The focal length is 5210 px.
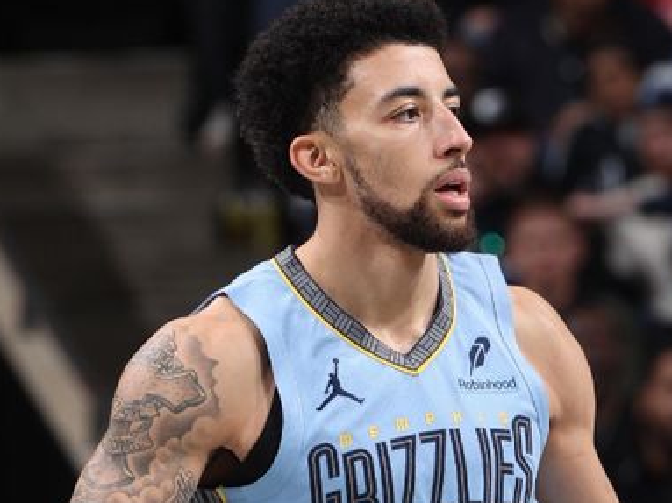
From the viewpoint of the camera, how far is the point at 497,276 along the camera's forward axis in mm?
8239

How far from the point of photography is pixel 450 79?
7.85 m

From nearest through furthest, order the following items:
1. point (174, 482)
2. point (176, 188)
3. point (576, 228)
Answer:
point (174, 482) → point (576, 228) → point (176, 188)

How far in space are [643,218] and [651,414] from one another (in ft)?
6.29

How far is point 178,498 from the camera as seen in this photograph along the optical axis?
7288 mm

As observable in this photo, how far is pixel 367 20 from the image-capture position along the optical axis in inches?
305

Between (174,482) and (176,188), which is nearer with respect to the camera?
(174,482)

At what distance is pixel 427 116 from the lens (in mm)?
7680

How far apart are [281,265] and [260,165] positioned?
24cm

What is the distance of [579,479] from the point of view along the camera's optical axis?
8101mm

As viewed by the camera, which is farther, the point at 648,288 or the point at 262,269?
the point at 648,288

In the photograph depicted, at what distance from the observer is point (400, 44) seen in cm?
776

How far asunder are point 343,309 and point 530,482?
1.25 feet

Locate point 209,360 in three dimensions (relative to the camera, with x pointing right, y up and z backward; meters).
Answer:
(-0.18, -0.15, -7.40)

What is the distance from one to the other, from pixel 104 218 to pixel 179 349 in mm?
12526

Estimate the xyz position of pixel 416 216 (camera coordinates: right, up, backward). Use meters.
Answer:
(0.12, 0.05, -7.64)

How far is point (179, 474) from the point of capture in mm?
7289

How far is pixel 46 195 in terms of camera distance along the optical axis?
788 inches

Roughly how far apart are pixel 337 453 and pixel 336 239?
0.48m

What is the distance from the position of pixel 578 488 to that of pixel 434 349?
0.47 m

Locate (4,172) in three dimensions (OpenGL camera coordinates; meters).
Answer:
(-1.29, 0.31, -20.25)

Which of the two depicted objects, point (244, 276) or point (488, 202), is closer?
point (244, 276)

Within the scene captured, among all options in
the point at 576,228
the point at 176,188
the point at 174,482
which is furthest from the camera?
the point at 176,188
